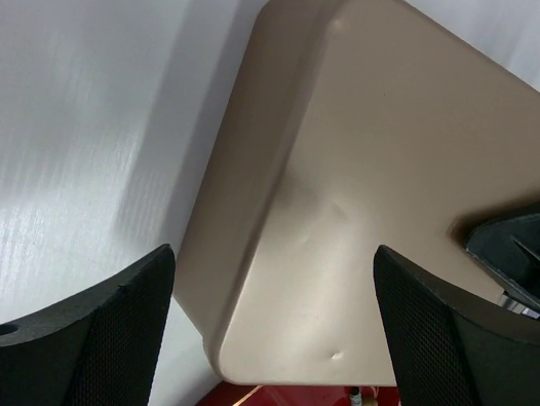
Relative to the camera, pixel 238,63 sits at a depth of 20.3 centimeters.
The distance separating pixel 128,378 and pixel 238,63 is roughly 15.4 centimeters.
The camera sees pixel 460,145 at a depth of 19.5 centimeters.
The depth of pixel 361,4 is 15.3 centimeters.
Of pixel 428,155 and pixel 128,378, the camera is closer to pixel 128,378.
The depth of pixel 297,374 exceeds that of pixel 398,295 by 8.6 centimeters.
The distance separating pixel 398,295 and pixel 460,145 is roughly 11.2 centimeters.
